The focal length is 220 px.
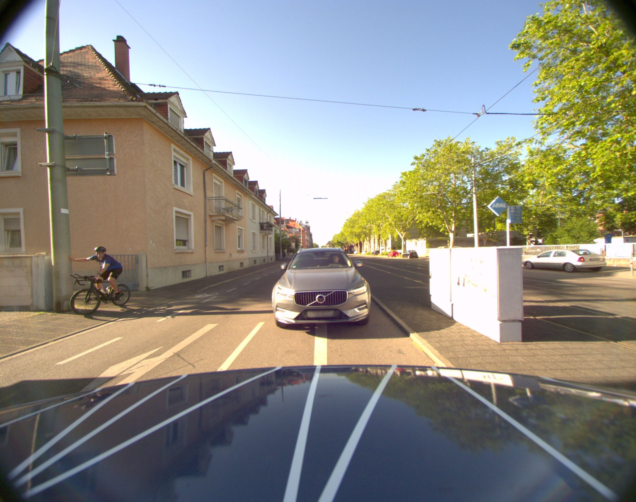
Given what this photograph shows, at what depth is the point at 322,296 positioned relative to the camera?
12.6ft

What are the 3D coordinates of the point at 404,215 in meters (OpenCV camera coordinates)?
(15.37, -6.88, 40.56)

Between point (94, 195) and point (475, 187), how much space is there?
101 feet

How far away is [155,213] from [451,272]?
11.4 metres

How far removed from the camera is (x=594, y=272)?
13723mm

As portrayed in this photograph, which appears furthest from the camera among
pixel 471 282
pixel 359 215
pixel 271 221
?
pixel 359 215

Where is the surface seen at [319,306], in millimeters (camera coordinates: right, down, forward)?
(-1, 875, 3724)

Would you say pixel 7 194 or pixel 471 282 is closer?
pixel 471 282

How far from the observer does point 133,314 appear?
6.52 metres

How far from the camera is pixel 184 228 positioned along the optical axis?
40.0 ft

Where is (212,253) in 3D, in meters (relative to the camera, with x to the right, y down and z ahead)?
(-7.13, -0.03, 14.94)

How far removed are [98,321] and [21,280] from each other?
7.38 feet

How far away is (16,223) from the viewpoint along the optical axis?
9437mm

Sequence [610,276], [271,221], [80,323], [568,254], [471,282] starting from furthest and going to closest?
1. [271,221]
2. [568,254]
3. [610,276]
4. [80,323]
5. [471,282]

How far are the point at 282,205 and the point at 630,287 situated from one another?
35.9 m

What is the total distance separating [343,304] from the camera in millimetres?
3843

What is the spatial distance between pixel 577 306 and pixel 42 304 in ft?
44.9

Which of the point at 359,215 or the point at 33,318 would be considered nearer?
the point at 33,318

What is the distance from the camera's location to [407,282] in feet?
34.1

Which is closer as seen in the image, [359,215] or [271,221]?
[271,221]

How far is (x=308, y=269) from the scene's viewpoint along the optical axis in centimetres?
645

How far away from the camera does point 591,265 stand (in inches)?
515

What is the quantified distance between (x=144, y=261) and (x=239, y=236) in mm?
11543
